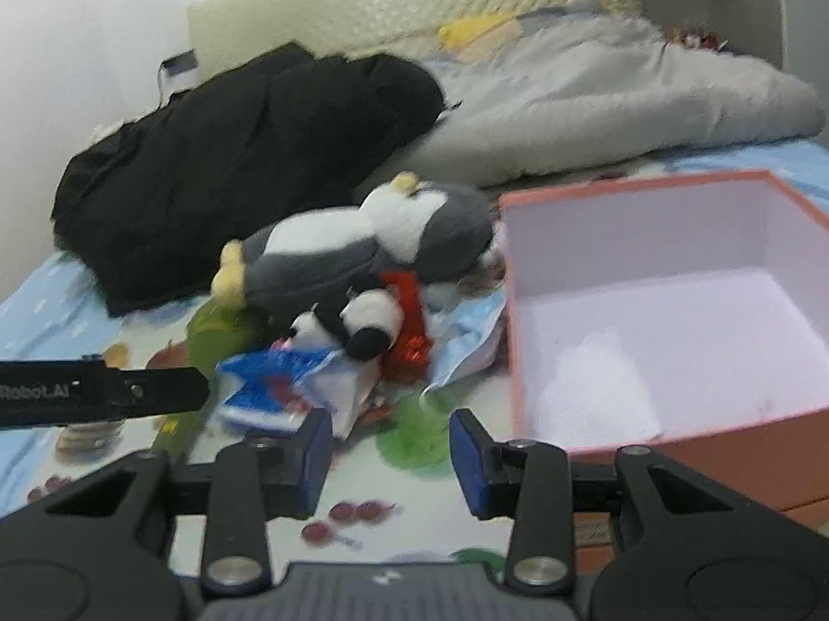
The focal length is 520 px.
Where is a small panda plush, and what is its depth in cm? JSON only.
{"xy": [363, 323], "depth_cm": 44.7}
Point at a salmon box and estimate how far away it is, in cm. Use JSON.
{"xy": [714, 316], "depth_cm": 44.6}
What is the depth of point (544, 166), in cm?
75.9
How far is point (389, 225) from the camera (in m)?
0.567
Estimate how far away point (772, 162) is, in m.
0.696
